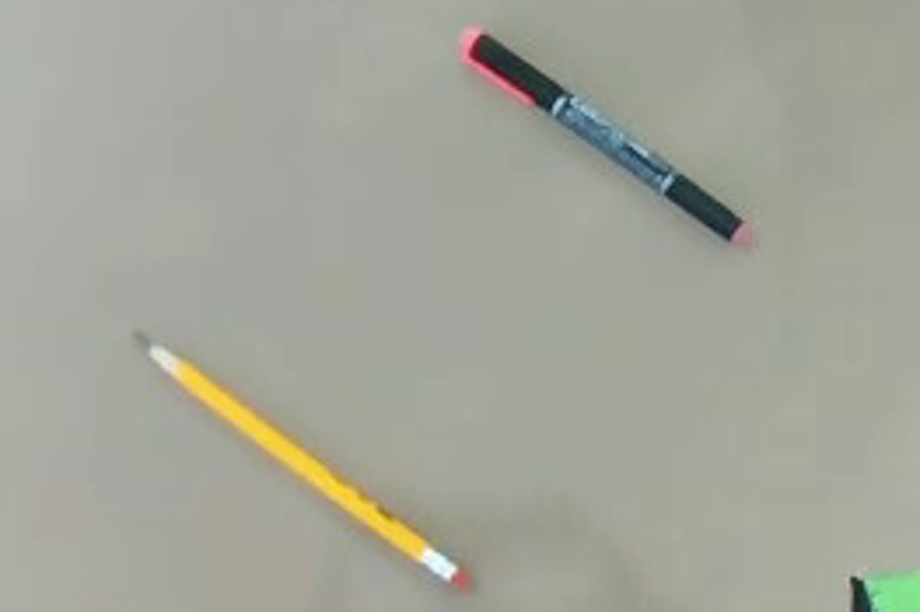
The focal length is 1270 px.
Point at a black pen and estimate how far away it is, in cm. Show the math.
Pixel: (599, 141)
Endpoints: (462, 37), (745, 237)
Apparent size = sqrt((745 - 462)^2 + (237 - 37)^2) = 347 px
Actual size: about 13.6 cm
Distance from the camera = focal length * actual size / apparent size = 1270 * 13.6 / 347 = 49.8 cm
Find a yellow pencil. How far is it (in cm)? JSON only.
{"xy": [302, 459], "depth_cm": 46.9}
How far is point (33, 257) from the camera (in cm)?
50.2
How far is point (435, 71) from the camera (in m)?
0.506
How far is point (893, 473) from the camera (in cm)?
45.9
